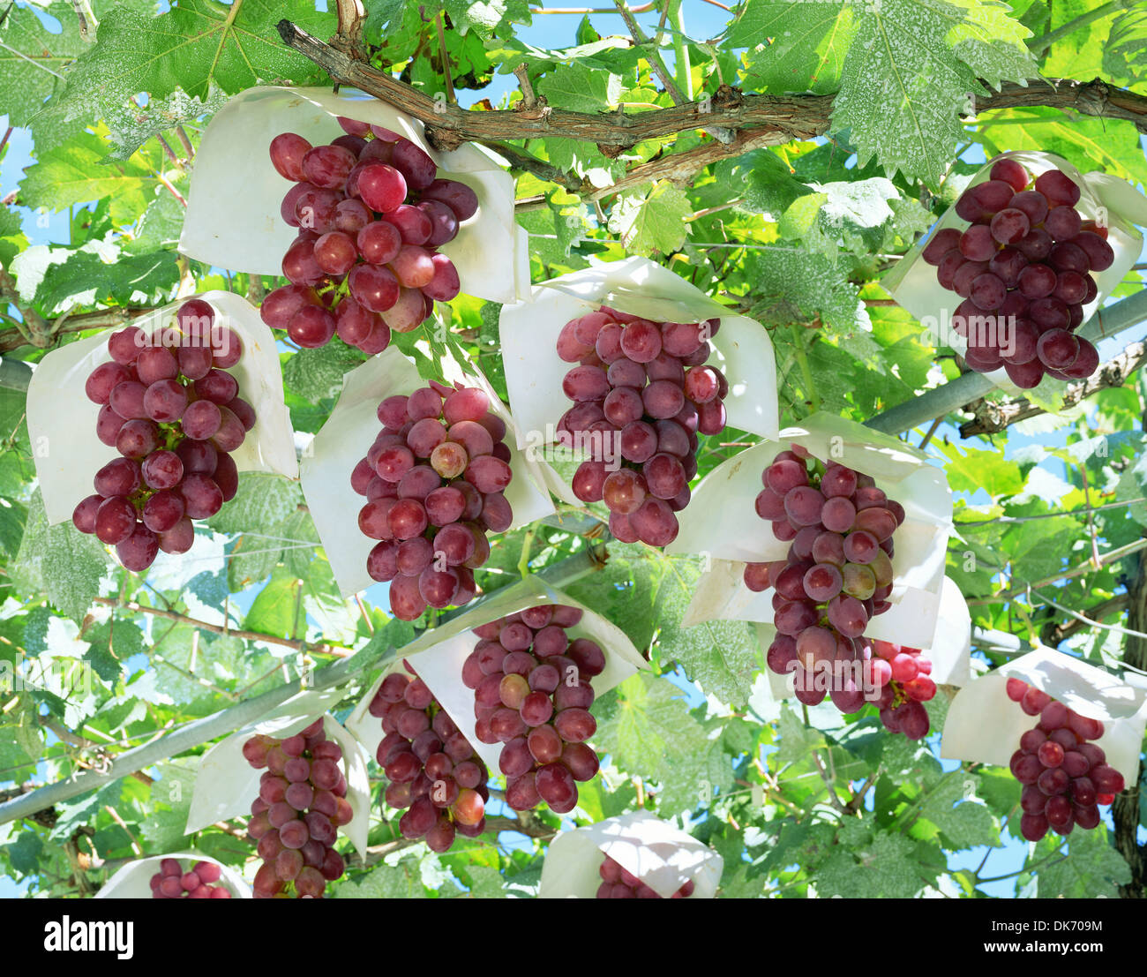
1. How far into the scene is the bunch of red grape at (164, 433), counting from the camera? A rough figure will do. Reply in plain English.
That's 1058 mm.
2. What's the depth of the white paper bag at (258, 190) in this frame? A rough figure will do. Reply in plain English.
Looks like 1034 mm.
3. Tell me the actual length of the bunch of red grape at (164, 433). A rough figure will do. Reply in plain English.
I'd put the bunch of red grape at (164, 433) at 189 mm.
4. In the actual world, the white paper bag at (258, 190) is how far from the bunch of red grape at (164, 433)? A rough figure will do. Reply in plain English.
My estimate is 179 mm.
